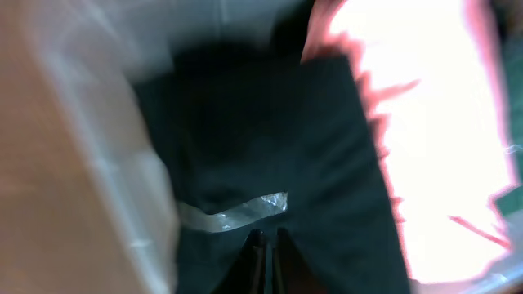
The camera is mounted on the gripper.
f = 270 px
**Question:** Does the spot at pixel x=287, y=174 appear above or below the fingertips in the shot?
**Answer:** Above.

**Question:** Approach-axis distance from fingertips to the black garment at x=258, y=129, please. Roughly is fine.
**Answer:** About 9 cm.

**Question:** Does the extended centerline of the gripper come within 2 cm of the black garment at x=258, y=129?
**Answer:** Yes.

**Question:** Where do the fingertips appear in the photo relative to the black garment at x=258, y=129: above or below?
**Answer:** Below.

